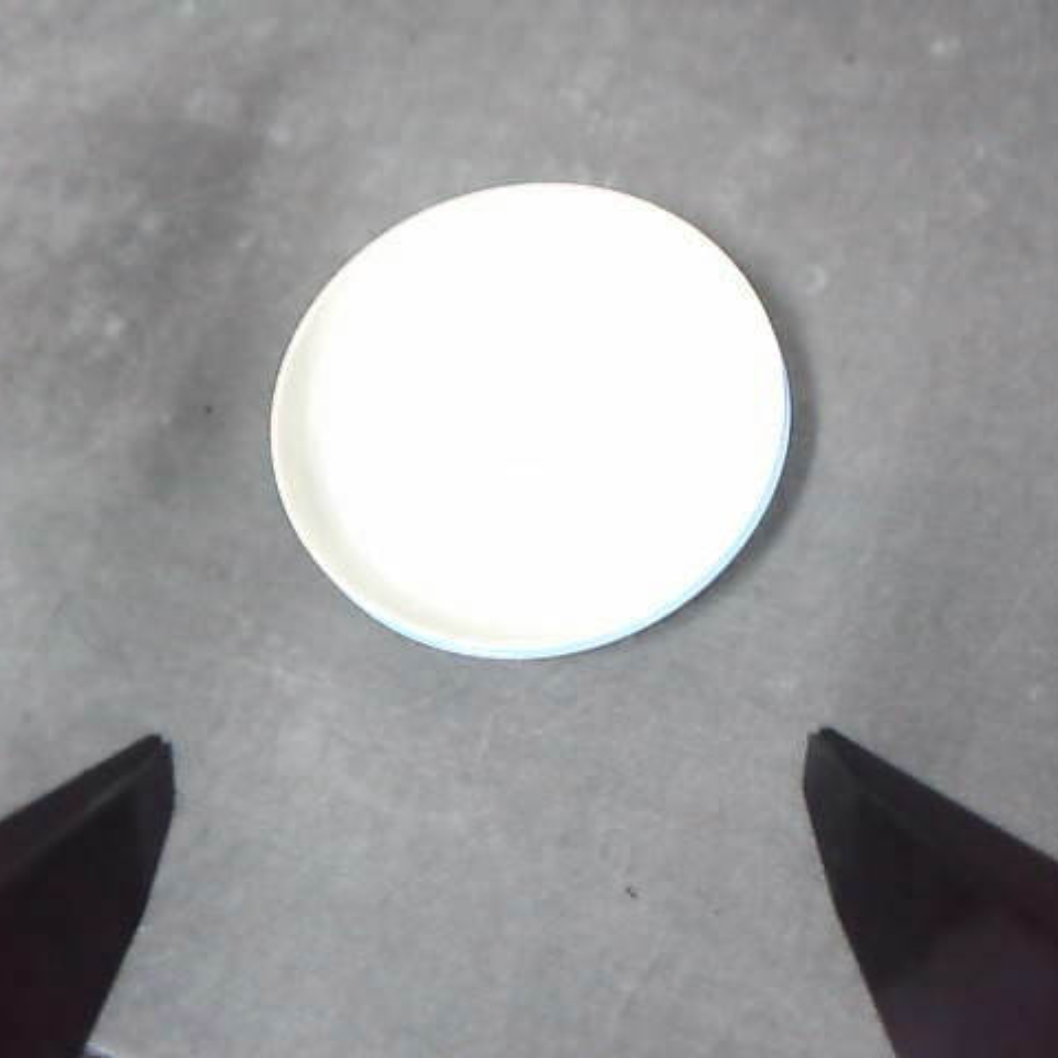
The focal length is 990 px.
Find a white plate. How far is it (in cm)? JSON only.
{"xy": [532, 422], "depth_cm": 41.9}
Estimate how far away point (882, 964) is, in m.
0.10
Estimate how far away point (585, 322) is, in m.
0.43
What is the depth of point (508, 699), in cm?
37.5
